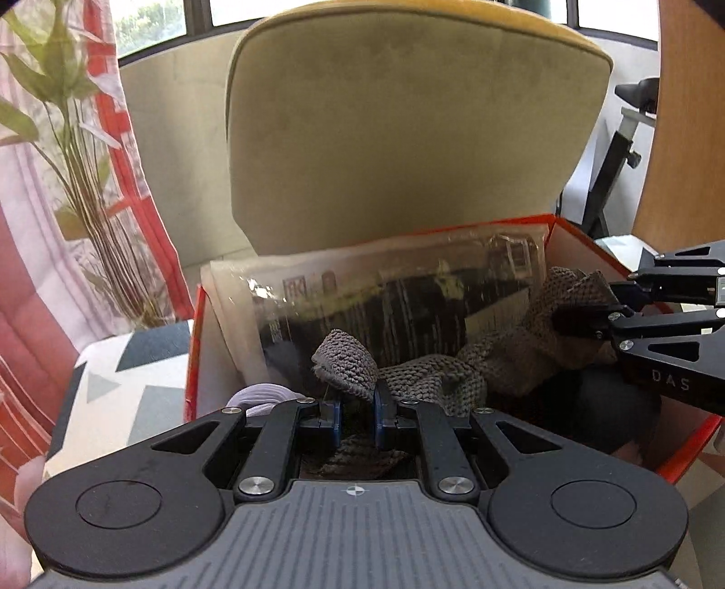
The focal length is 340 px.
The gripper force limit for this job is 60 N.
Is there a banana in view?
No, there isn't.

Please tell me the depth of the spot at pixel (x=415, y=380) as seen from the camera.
17.2 cm

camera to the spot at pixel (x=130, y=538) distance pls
3.8 cm

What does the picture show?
A black gripper pinches a grey-brown knitted cloth over an open red-edged box, with another gripper at the right and a pale yellow chair back behind.

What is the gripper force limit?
60 N

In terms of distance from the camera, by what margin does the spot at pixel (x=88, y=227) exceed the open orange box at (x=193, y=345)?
21.5 cm

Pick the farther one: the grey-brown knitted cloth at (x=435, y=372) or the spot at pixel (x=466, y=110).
The spot at pixel (x=466, y=110)

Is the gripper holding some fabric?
Yes, it is.

